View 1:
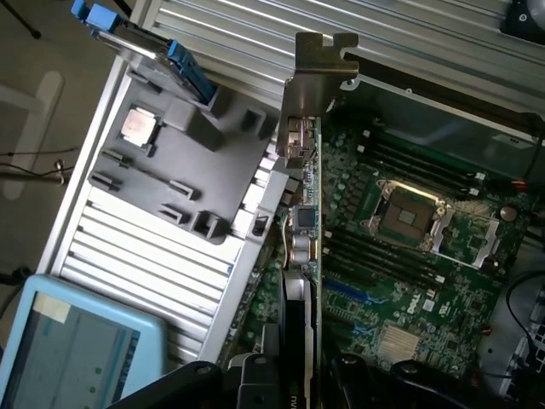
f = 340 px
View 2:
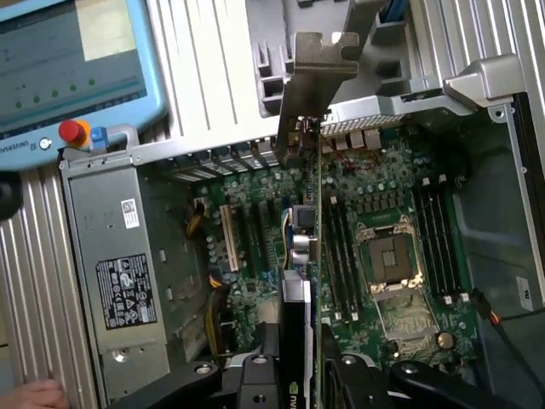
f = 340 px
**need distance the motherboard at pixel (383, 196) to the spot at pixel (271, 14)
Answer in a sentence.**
The spot at pixel (271, 14) lies at a distance from the motherboard at pixel (383, 196) of about 29.1 centimetres.

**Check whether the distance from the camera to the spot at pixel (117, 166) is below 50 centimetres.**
Yes.

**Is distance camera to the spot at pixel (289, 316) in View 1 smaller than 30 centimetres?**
Yes.

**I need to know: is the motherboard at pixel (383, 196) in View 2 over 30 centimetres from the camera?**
Yes.

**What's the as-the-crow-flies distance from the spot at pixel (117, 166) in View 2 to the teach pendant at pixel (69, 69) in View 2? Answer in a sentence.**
Between the spot at pixel (117, 166) in View 2 and the teach pendant at pixel (69, 69) in View 2, the distance is 25.8 centimetres.

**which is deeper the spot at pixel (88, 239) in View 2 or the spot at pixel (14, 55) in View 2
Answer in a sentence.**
Looking at the spot at pixel (88, 239) in View 2 and the spot at pixel (14, 55) in View 2, the one further back is the spot at pixel (14, 55) in View 2.

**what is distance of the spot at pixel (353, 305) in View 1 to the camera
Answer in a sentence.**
The spot at pixel (353, 305) in View 1 is at a depth of 43.2 centimetres.

